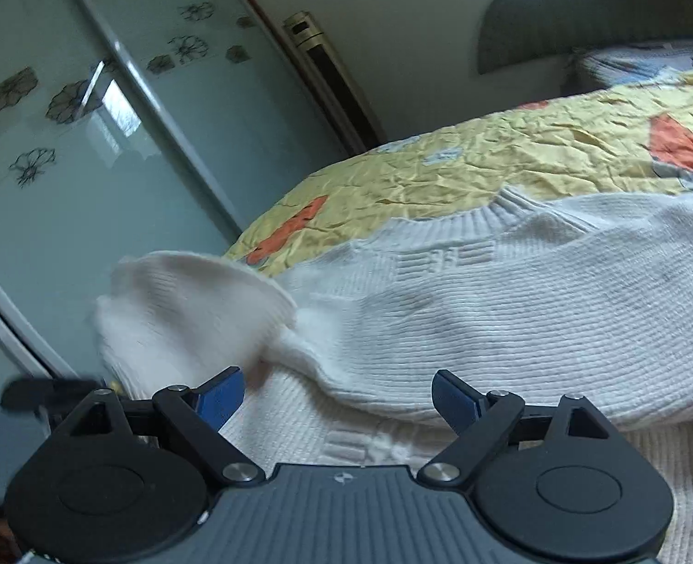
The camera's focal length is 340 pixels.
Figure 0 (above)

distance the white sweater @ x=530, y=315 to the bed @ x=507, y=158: 0.27 metres
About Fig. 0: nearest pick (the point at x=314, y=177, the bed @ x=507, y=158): the bed @ x=507, y=158
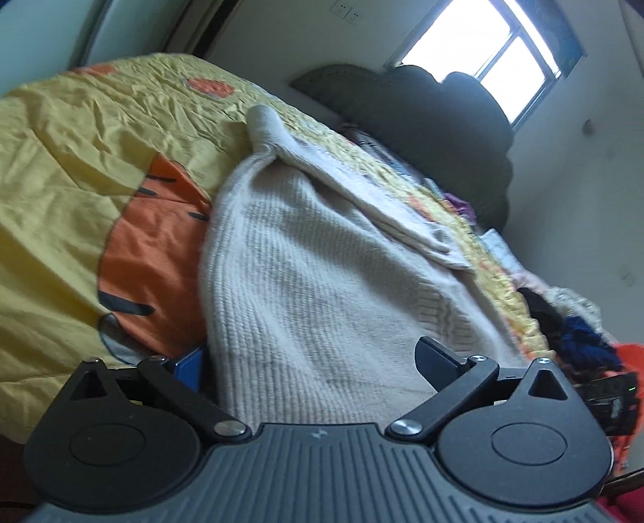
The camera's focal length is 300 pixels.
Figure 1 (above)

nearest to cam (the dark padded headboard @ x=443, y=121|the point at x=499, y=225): the dark padded headboard @ x=443, y=121
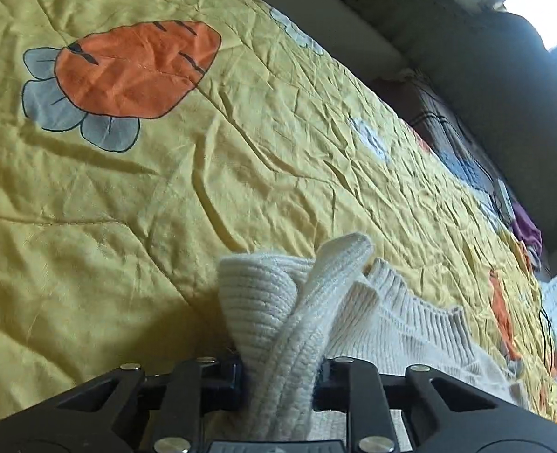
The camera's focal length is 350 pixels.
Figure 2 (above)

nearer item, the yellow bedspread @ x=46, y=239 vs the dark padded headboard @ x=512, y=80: the yellow bedspread
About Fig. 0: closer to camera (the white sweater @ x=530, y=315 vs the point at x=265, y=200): the white sweater @ x=530, y=315
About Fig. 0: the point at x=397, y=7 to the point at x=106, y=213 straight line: 1.26 metres
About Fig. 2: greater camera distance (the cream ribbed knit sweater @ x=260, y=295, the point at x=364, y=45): the point at x=364, y=45
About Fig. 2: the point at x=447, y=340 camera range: 0.29 metres
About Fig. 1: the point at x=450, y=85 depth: 1.45 metres
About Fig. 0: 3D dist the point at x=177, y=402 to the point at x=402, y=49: 1.45 metres
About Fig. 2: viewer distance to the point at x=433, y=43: 1.09 metres
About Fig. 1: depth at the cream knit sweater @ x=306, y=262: 0.23 metres
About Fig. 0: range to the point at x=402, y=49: 1.13 metres
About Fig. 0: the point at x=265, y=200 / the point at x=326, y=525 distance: 1.18 metres
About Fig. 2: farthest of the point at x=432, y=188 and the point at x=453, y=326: the point at x=432, y=188
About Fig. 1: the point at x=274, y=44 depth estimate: 1.21 metres
